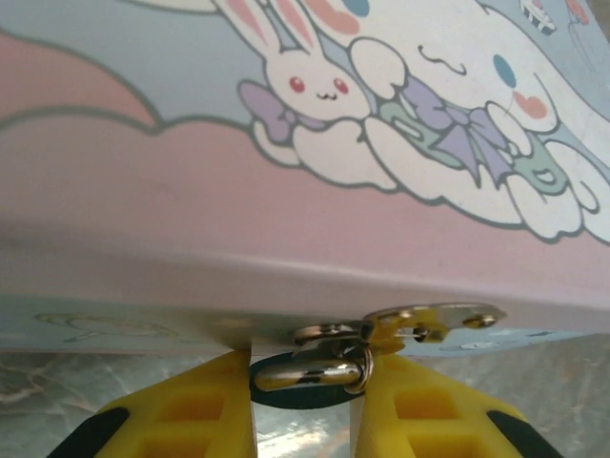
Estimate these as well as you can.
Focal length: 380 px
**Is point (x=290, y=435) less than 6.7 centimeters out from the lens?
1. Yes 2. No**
2

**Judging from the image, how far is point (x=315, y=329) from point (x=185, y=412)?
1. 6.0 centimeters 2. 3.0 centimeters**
2

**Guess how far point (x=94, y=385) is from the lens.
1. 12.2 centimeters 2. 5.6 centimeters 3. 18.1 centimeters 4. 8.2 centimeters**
1

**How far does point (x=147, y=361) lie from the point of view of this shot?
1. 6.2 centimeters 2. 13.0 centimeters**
2

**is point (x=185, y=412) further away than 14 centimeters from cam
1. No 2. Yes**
1

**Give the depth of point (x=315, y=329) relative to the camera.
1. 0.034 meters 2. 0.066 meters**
2

